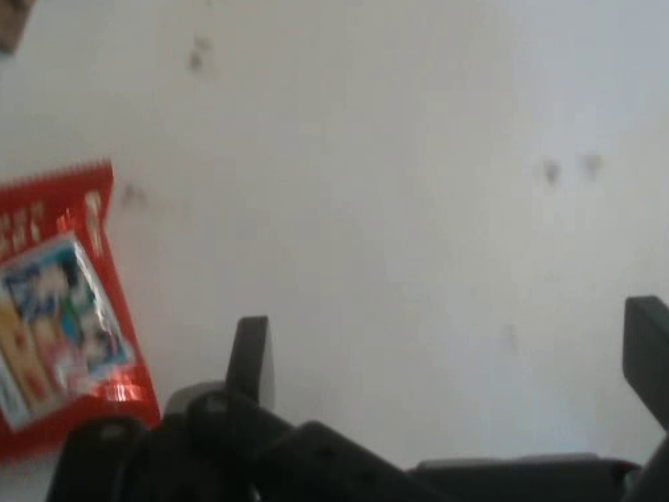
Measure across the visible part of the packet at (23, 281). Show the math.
Real size ≈ 11.5 cm
Edges: (7, 184), (53, 449)
Size in pixels = √((53 - 7)² + (449 - 184)²) = 269 px
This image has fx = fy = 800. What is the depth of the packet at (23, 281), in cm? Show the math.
Depth = focal length × real size / size in pixels = 800 × 11.5 / 269 = 34.2 cm
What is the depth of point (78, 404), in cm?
33.8
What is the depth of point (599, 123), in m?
0.394
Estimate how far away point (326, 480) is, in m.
0.103
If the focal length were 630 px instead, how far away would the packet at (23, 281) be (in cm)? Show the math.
Depth = focal length × real size / size in pixels = 630 × 11.5 / 269 = 26.9 cm
